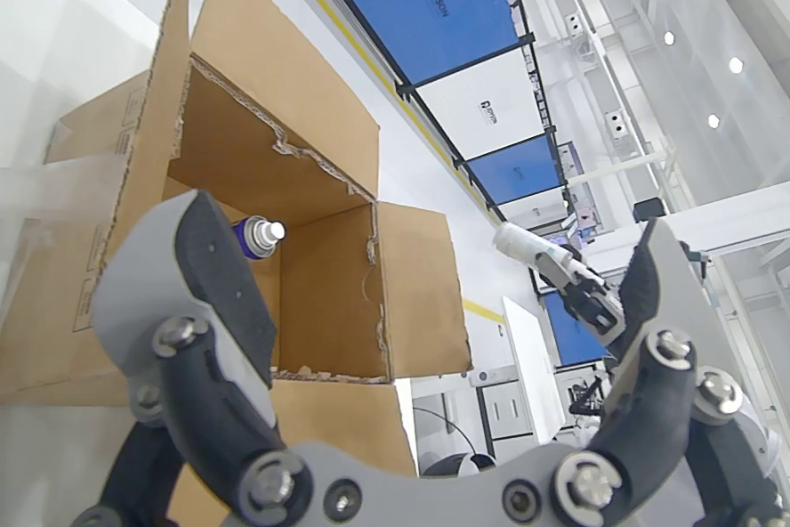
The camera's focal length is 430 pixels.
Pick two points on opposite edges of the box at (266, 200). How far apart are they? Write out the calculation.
Real span ≈ 45.6 cm
Opposite edges: (52, 146), (452, 247)
Span in the image = √((452 - 52)² + (247 - 146)²) = 413 px
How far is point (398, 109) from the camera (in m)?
3.43
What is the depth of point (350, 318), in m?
0.52
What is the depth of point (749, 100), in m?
5.12
